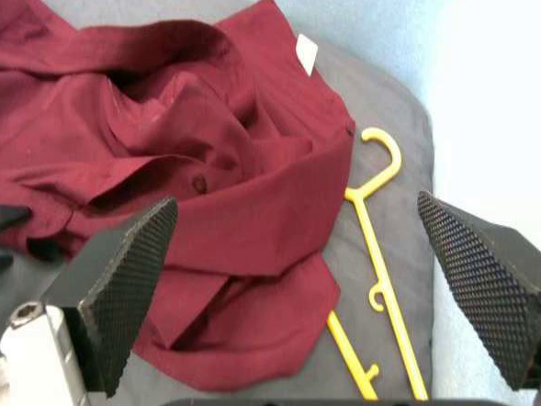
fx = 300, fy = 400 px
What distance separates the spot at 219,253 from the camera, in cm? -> 25.5 cm
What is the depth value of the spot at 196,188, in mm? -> 254 mm
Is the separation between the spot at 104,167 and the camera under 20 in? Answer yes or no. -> yes
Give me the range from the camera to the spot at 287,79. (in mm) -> 423 mm
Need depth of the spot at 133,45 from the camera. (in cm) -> 30.5 cm
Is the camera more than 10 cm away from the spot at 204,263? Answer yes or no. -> yes
